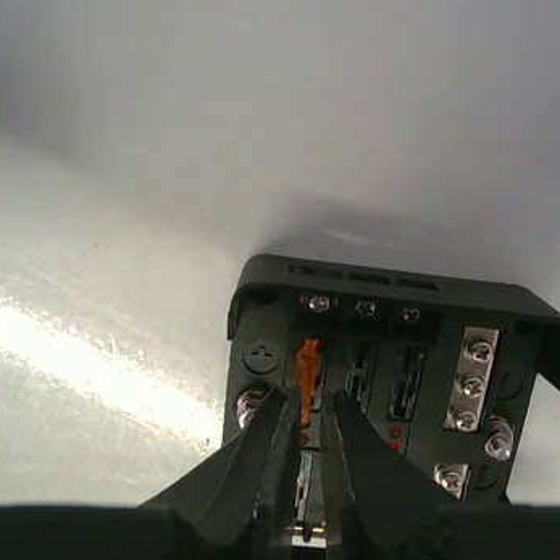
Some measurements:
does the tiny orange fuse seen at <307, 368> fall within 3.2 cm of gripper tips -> yes
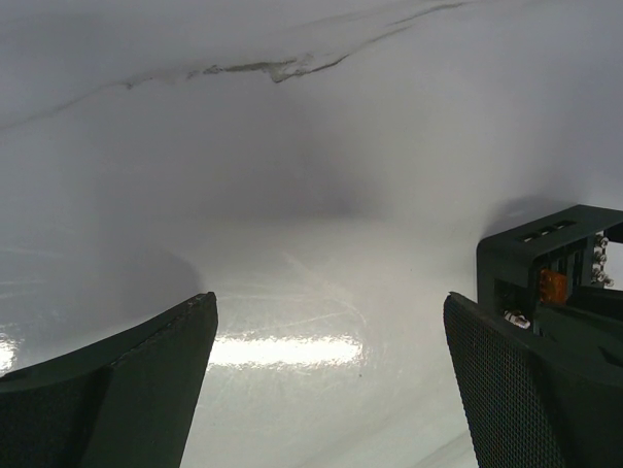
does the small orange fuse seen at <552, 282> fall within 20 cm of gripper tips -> yes
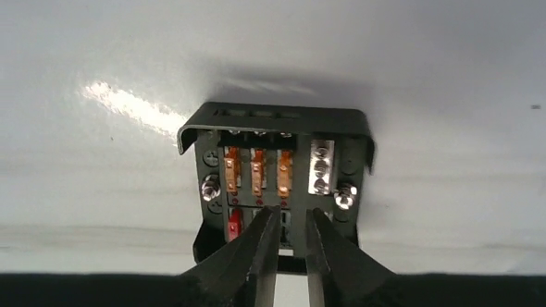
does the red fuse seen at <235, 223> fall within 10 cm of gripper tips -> yes
